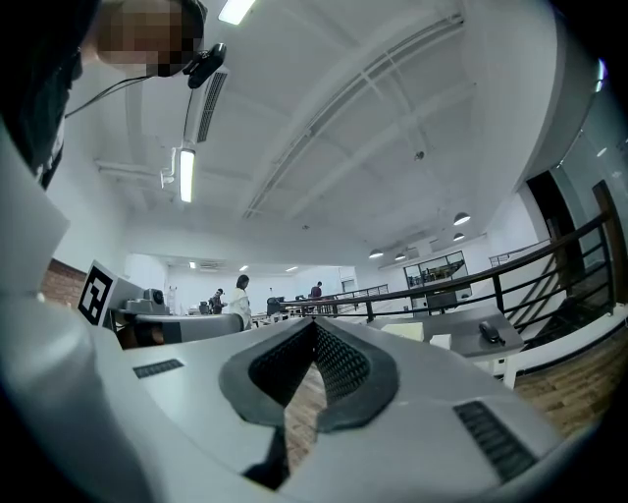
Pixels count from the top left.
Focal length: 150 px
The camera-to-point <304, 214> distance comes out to 15.4ft.
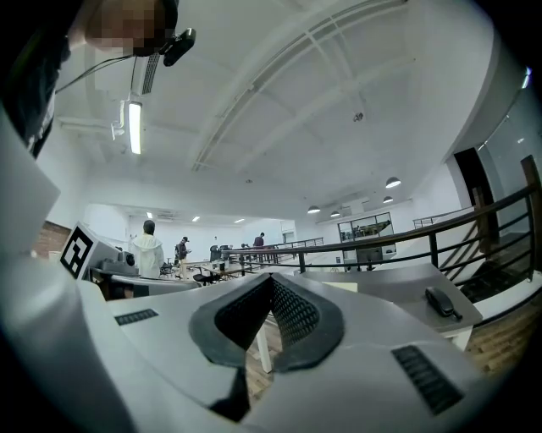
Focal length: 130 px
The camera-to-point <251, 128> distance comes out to 8.7ft.
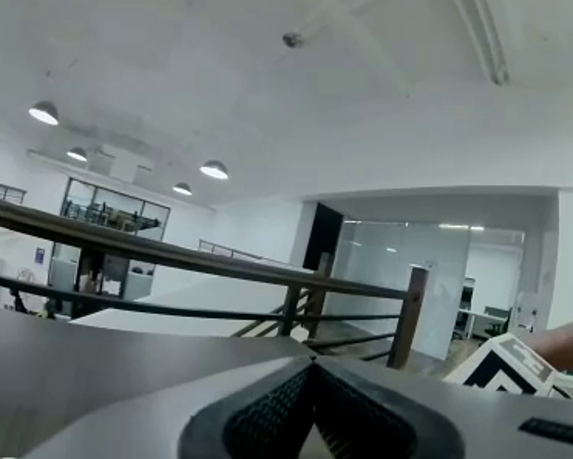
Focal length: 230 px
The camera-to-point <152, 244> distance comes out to 2.5ft.
